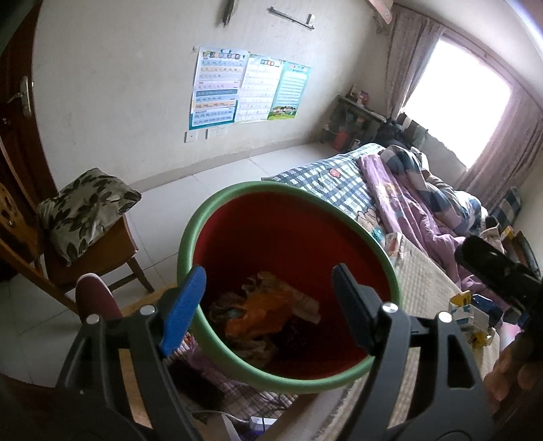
spatial distance the spot at (251,156) to the spot at (203,341) (m): 1.96
distance camera to the spot at (297,84) (m): 1.70
line length the spot at (321,140) to the spot at (268,143) (m): 1.05
